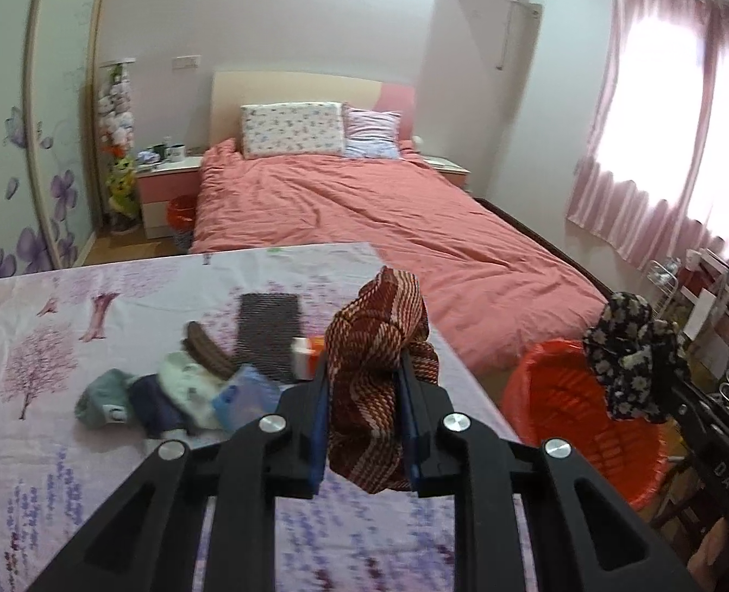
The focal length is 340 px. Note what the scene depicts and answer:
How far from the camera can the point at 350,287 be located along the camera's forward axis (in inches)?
18.07

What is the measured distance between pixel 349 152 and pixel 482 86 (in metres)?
1.484

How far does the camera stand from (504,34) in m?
2.093

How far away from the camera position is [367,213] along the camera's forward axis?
1.344 metres

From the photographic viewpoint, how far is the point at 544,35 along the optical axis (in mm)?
1965

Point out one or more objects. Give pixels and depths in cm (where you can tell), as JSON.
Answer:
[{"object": "small box", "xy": [308, 356], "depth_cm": 28.5}, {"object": "cloth-covered table", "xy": [14, 361]}]

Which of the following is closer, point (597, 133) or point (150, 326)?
point (150, 326)

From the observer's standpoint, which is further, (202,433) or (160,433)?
(202,433)

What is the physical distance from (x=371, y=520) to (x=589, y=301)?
1177mm

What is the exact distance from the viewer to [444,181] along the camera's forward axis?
189.7 cm

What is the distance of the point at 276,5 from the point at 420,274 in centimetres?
195.5

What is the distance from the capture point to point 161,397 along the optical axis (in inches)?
8.90

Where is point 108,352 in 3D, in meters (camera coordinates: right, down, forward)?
(-0.280, 0.065, 0.285)

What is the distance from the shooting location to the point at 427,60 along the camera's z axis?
6.785ft

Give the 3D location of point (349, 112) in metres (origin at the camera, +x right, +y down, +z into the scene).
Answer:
(-0.105, -1.217, 1.991)

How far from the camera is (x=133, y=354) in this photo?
293 mm

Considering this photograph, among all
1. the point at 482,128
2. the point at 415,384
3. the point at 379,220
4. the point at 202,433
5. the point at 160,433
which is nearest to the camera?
the point at 415,384

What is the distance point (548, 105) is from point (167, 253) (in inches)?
121.92
